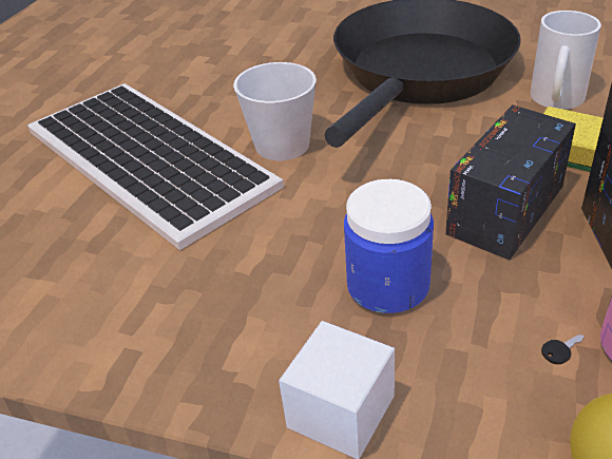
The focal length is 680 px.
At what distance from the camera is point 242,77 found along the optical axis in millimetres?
743

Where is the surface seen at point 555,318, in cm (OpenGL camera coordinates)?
(20.8, -7.4, -55.7)

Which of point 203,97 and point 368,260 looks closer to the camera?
point 368,260

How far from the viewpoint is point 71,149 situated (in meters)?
0.778

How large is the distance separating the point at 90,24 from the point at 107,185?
1.456 ft

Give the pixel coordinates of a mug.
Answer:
(565, 58)

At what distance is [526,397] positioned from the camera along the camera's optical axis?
0.503m

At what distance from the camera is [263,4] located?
1.081 metres

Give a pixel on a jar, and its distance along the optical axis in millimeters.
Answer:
[388,245], 525 millimeters

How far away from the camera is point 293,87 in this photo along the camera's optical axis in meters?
0.767

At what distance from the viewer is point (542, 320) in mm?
557

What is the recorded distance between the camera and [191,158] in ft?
2.440

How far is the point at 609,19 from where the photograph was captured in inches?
38.24

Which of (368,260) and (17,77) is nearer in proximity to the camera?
(368,260)

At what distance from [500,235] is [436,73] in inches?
13.52

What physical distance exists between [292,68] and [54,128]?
11.16 inches

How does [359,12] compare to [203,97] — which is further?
[359,12]

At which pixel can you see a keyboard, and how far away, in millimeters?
[156,164], 740 millimeters

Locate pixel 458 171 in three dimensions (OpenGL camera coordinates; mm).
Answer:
(134, 51, -591)

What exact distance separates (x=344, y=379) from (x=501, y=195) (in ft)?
0.736
